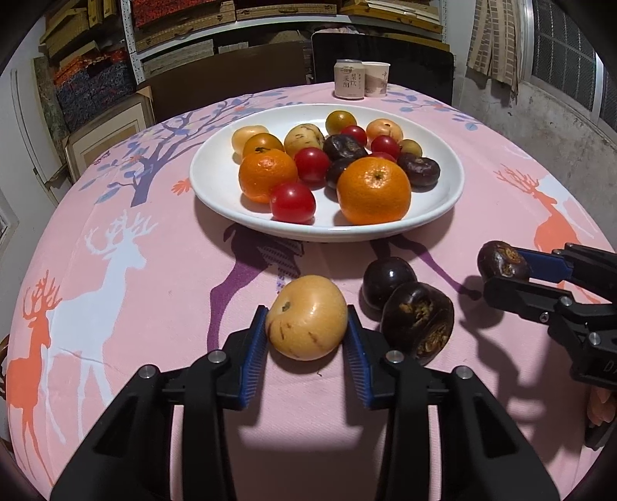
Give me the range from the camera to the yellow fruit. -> 98mm
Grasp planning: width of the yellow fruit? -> 36mm
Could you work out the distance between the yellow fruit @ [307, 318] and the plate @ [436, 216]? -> 100mm
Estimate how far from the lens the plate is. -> 129mm
